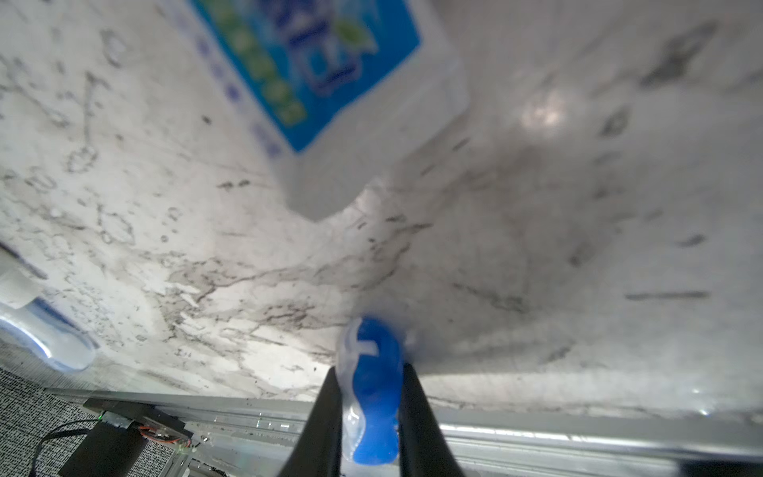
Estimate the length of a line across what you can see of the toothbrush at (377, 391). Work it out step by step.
True span ≈ 1.8 cm
Endpoints: (341, 389), (401, 393)
Span in the image = sqrt((401 - 341)^2 + (393 - 389)^2) = 60 px
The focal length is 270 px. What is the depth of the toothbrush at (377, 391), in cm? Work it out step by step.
Depth = focal length * true span / span in the image = 270 * 1.8 / 60 = 8.1 cm
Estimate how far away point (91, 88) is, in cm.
5.4
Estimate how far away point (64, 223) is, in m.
0.088
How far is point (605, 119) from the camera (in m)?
0.036
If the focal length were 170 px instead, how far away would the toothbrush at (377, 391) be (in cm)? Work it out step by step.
Depth = focal length * true span / span in the image = 170 * 1.8 / 60 = 5.1 cm
